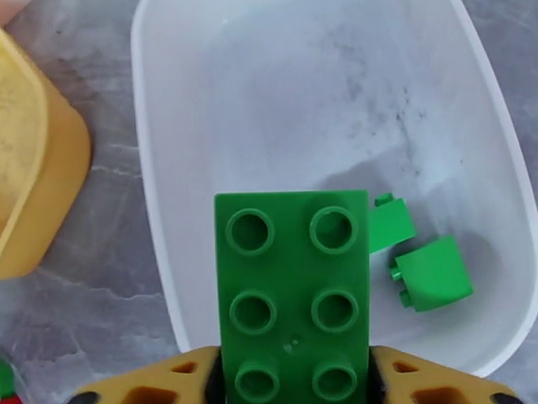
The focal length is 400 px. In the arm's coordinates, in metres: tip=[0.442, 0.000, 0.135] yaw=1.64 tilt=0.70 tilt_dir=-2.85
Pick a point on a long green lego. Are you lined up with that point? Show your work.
Long green lego: pixel (293, 311)
Spot straight below the gripper: (299, 363)
Gap right in the image ~ 0.001 m
Gap up in the image ~ 0.017 m
Image right, in the arm's axes = (cos(yaw), sin(yaw)) = (cos(1.64), sin(1.64)) = (-0.069, 0.998)
Image up, in the arm's axes = (-sin(yaw), cos(yaw)) = (-0.998, -0.069)
Move = gap right * image right + gap up * image up = 0.001 * (-0.069, 0.998) + 0.017 * (-0.998, -0.069) = (-0.017, 0.000) m
Target = tip + move = (0.442, 0.000) + (-0.017, 0.000) = (0.425, 0.000) m
Distance to move = sqrt((-0.017)**2 + 0.000**2) = 0.017 m
Lined up (within 0.02 m)? 0.017 < 0.02, so yes
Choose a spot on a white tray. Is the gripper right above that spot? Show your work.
White tray: pixel (168, 159)
Spot straight below the gripper: (299, 363)
Gap right in the image ~ -0.076 m
Gap up in the image ~ 0.072 m
Image right, in the arm's axes = (cos(yaw), sin(yaw)) = (cos(1.64), sin(1.64)) = (-0.069, 0.998)
Image up, in the arm's axes = (-sin(yaw), cos(yaw)) = (-0.998, -0.069)
Move = gap right * image right + gap up * image up = -0.076 * (-0.069, 0.998) + 0.072 * (-0.998, -0.069) = (-0.067, -0.081) m
Target = tip + move = (0.442, 0.000) + (-0.067, -0.081) = (0.375, -0.081) m
Distance to move = sqrt((-0.067)**2 + (-0.081)**2) = 0.105 m
Lined up (within 0.02 m)? 0.105 >= 0.02, so no
